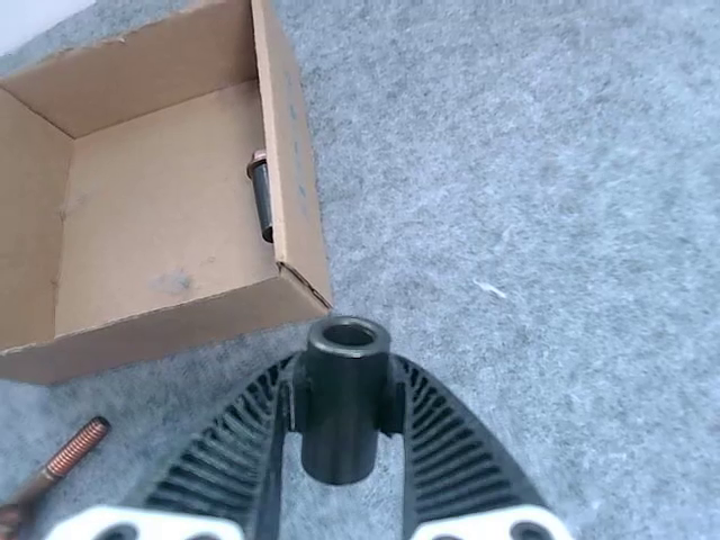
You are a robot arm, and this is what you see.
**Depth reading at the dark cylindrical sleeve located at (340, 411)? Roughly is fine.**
4 inches

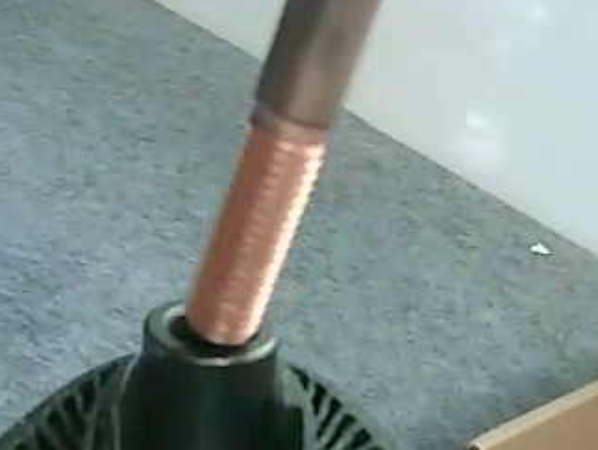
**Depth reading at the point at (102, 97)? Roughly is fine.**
19 inches

